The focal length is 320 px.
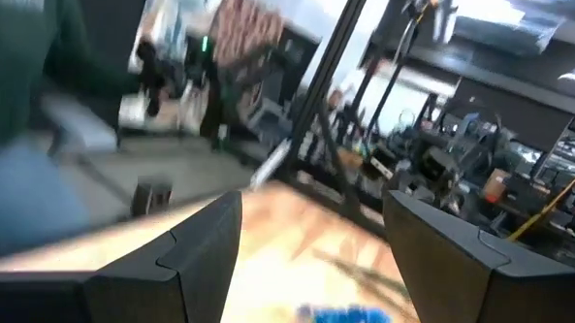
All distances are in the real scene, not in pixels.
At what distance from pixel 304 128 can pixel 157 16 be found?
238.1 centimetres

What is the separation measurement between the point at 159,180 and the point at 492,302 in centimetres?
43.4

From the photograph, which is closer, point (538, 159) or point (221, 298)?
point (221, 298)

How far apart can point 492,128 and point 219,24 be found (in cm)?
329.8

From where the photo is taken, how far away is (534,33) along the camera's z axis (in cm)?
337.2

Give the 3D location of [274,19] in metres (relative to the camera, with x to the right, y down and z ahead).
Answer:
(-0.155, -1.761, 3.860)

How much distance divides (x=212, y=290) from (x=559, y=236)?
15.576 feet

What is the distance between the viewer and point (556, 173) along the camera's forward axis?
3642 millimetres

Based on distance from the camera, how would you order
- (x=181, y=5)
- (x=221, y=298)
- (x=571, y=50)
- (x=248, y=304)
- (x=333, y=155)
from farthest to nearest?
(x=571, y=50) → (x=181, y=5) → (x=333, y=155) → (x=248, y=304) → (x=221, y=298)

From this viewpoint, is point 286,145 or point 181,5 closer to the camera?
point 286,145

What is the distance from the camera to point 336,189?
910 mm

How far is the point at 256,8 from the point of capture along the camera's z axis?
364.3cm

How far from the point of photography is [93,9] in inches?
85.39

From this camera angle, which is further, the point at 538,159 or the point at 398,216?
the point at 538,159

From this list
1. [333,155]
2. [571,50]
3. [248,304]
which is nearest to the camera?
[248,304]

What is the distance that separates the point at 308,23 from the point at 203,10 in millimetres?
1596

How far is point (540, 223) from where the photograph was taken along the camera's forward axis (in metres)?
3.57

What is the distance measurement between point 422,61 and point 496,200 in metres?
1.88

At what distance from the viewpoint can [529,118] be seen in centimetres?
368.8

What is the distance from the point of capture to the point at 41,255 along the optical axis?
0.32 metres

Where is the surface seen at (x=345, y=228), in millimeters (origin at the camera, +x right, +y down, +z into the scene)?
(133, 152, 720)

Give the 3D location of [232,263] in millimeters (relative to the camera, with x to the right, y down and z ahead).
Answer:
(-16, 30, 93)

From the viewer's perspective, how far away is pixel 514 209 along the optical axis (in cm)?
356.2
